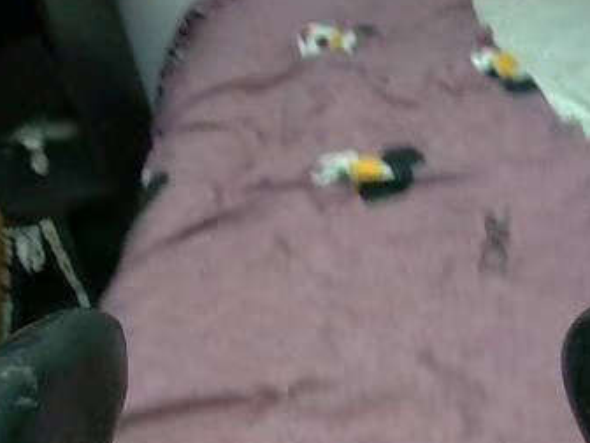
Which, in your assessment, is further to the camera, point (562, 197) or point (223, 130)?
point (223, 130)

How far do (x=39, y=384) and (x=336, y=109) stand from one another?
0.88 meters

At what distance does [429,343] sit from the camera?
0.49 metres

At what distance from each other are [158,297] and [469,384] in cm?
31.9

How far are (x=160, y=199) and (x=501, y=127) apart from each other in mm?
394

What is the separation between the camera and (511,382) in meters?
0.44

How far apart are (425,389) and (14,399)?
0.41 meters

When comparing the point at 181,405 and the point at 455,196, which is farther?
the point at 455,196

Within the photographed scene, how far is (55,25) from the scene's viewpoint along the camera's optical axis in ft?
3.55

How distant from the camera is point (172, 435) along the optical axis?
47.5cm

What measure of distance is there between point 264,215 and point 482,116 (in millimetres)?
286

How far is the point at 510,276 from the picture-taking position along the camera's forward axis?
0.54m

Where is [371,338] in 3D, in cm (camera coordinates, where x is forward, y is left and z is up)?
(51.4, -5.6, -8.5)

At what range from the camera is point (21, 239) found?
1114 mm

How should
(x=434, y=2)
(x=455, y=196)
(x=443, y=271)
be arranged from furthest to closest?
(x=434, y=2), (x=455, y=196), (x=443, y=271)

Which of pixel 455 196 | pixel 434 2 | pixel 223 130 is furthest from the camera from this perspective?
pixel 434 2

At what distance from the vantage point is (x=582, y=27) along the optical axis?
1101 millimetres

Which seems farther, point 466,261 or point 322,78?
point 322,78

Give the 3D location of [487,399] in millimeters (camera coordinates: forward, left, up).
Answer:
(430, -119, -110)

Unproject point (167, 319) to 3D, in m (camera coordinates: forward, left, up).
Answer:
(0.618, 0.110, -0.085)

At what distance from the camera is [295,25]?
119.5cm

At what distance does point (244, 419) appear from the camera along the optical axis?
1.534ft

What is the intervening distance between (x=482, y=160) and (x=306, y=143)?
0.22 metres
